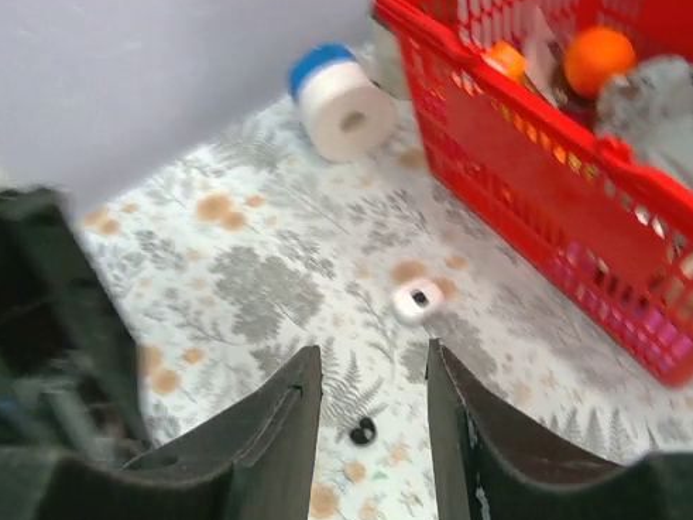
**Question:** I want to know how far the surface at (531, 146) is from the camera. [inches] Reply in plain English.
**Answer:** The surface at (531, 146) appears at a camera distance of 17.7in.

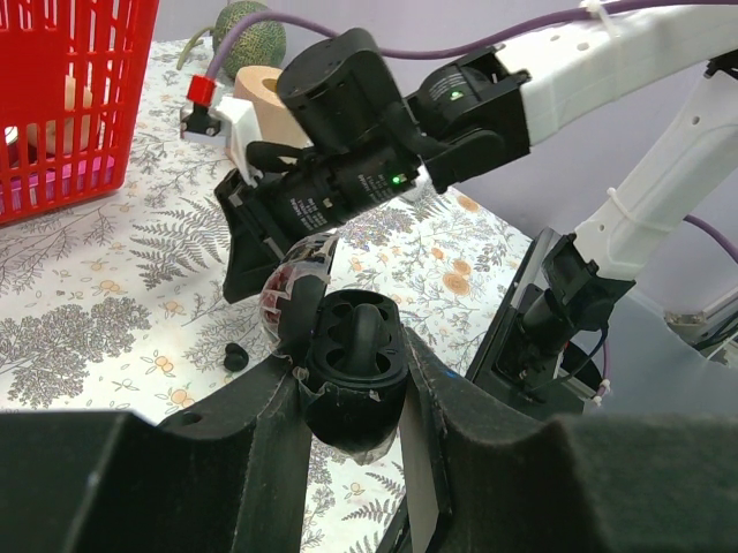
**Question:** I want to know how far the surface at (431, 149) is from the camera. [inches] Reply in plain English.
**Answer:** The surface at (431, 149) appears at a camera distance of 11.9in.

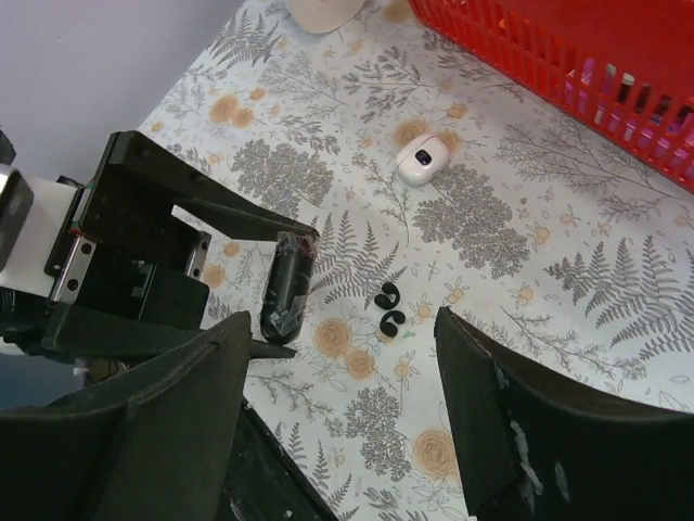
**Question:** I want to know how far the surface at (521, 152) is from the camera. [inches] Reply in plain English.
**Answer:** The surface at (521, 152) appears at a camera distance of 16.7in.

